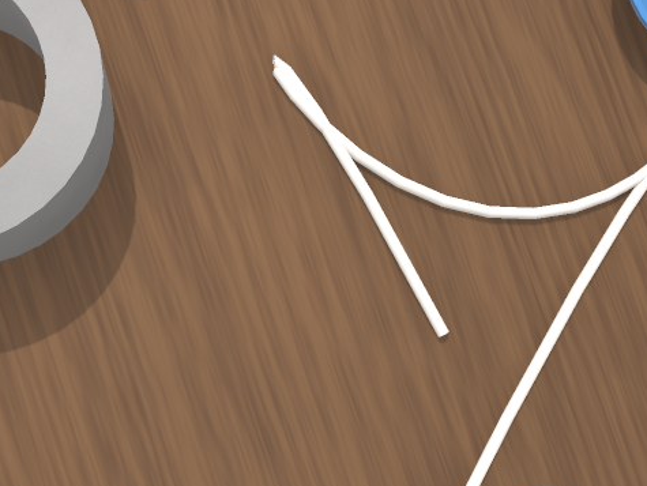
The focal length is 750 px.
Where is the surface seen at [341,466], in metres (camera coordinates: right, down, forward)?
(0.007, 0.087, 0.292)

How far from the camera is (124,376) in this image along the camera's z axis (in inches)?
11.04

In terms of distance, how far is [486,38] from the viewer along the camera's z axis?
12.88 inches

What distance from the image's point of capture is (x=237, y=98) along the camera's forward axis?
0.302 meters

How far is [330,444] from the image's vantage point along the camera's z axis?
29.2cm

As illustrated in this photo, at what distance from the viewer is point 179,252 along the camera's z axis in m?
0.290

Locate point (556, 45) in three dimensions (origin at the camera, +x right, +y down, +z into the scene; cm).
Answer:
(10.2, -8.6, 33.3)

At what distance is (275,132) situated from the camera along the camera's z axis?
0.304 m

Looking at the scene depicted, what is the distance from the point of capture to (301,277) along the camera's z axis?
29.8cm

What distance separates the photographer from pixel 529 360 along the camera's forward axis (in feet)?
1.027

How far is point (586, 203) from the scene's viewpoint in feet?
1.055

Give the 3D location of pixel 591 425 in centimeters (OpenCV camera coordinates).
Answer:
(11.1, 7.6, 31.5)
